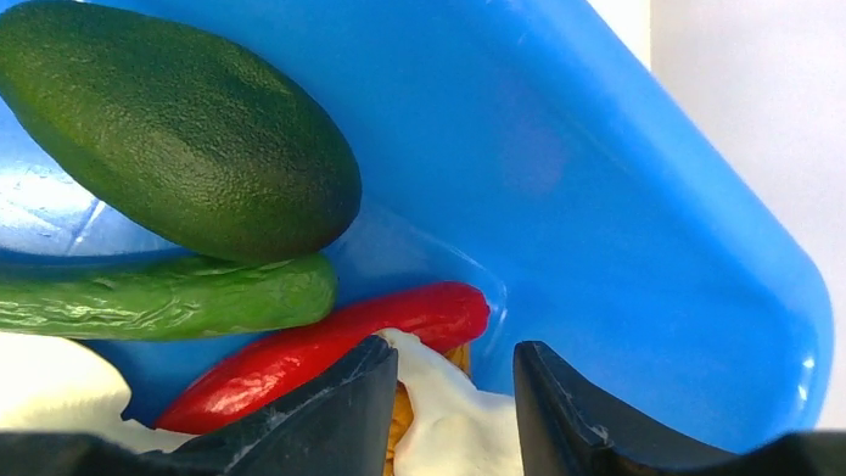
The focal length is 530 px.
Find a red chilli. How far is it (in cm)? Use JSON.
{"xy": [329, 342], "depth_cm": 18.4}
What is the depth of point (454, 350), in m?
0.210
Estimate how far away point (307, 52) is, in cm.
13.2
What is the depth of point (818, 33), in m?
0.239
